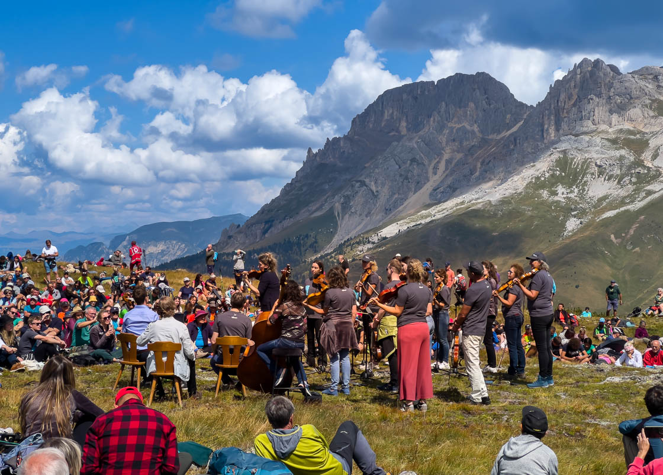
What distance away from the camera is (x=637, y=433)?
678 centimetres

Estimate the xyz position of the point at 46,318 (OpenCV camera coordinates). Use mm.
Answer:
(-8947, 2546, 18641)

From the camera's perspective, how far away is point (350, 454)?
6.42m

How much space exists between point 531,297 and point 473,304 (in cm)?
192

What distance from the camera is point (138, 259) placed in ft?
111

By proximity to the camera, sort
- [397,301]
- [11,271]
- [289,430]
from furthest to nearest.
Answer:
[11,271] → [397,301] → [289,430]

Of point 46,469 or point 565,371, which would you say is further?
point 565,371

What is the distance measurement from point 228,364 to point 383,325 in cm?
329

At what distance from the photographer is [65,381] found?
639 centimetres

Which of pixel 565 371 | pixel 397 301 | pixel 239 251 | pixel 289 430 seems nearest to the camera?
pixel 289 430

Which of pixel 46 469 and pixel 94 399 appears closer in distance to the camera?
pixel 46 469

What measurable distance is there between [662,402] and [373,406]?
5.78 meters

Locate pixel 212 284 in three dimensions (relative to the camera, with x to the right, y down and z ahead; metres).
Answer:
(-5.98, 2.38, 29.91)

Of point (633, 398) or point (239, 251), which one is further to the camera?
point (239, 251)

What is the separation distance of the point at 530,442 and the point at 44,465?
14.5ft

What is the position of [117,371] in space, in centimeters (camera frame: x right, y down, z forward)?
(-537, 337, 1489)

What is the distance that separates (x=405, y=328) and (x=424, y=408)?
60.1 inches

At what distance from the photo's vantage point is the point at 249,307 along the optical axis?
27141 millimetres

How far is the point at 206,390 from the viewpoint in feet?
41.8

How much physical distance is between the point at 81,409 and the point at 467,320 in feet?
25.5

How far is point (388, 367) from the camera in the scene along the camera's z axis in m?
16.2

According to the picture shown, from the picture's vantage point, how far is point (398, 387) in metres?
12.7

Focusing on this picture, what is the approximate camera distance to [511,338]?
14602 millimetres
